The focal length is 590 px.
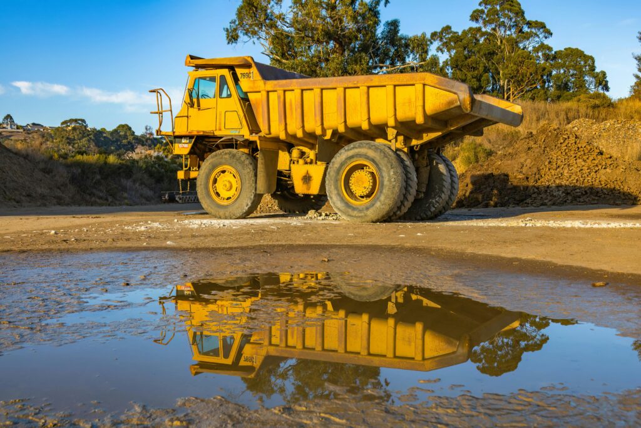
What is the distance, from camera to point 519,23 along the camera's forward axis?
47031 mm

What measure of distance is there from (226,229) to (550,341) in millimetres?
7721

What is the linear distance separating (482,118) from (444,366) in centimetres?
887

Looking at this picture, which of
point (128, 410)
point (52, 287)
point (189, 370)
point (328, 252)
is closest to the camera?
point (128, 410)

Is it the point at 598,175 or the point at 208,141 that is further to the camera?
the point at 598,175

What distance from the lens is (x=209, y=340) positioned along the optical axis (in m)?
3.43

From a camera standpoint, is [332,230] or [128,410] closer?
[128,410]

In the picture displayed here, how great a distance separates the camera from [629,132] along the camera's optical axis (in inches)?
835

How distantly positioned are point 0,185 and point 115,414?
948 inches

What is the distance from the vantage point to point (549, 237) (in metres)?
8.56

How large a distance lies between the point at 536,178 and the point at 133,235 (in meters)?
12.9

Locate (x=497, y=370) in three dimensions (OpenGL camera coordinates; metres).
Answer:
(0.88, -0.77, -2.91)

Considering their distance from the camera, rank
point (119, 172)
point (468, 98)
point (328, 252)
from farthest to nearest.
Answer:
point (119, 172), point (468, 98), point (328, 252)

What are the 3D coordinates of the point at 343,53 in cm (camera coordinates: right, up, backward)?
(121, 846, -3106)

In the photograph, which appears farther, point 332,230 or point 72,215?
point 72,215

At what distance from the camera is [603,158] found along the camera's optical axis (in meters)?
18.0

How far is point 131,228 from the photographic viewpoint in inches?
422

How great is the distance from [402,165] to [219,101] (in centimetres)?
443

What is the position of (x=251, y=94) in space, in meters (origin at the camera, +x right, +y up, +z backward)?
(-1.42, 2.46, -12.17)

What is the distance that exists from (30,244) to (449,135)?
8.22 metres

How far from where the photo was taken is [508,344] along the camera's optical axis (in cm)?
335

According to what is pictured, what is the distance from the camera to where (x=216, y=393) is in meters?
2.60

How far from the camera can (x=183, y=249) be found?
7.98 m
